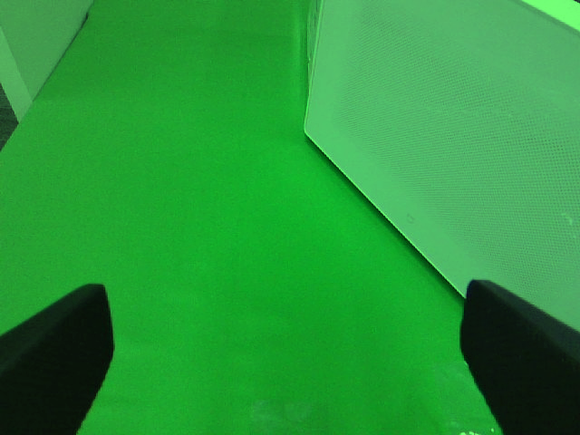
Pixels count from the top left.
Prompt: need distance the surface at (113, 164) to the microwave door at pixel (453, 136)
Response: 35.2 centimeters

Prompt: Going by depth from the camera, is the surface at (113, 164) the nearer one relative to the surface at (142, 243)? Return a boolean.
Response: False

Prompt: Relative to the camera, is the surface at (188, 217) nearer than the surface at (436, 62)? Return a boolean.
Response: False

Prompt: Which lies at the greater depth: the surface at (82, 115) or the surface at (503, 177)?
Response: The surface at (82, 115)

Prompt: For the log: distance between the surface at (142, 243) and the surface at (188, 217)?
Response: 5.1 centimeters

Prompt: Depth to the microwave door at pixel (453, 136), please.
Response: 34.5 centimeters

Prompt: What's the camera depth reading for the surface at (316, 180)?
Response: 49.7 centimeters

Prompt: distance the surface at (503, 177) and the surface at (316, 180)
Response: 21.4 centimeters

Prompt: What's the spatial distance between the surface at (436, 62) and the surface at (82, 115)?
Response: 41.6 centimeters

